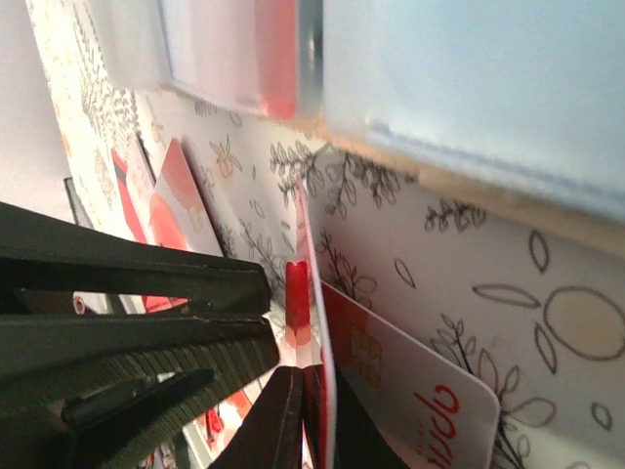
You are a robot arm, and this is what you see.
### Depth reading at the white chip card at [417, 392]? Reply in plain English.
As far as I can tell, the white chip card at [417, 392] is 2.9in from the camera.

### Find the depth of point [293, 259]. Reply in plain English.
From where the picture was taken, point [293, 259] is about 4.0in away.

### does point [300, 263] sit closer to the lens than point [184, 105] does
Yes

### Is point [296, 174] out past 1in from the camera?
Yes

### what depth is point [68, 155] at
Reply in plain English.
The distance from the camera to point [68, 155] is 18.0in.

